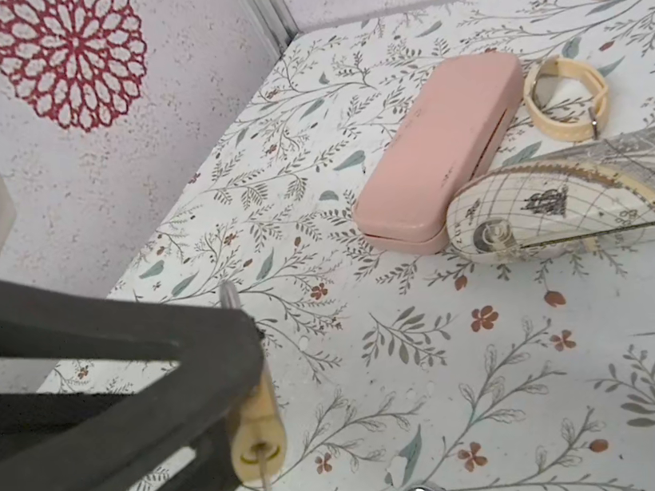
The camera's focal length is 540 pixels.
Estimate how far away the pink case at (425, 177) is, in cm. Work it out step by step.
True span ≈ 16.7 cm
Edge pixels: (387, 249), (492, 52)
Span in pixels = √((492 - 387)² + (249 - 52)²) = 223 px
Depth = focal length × true span / span in pixels = 540 × 16.7 / 223 = 40.4 cm
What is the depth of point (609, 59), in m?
0.38
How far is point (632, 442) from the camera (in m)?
0.24
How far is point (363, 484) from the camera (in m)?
0.30
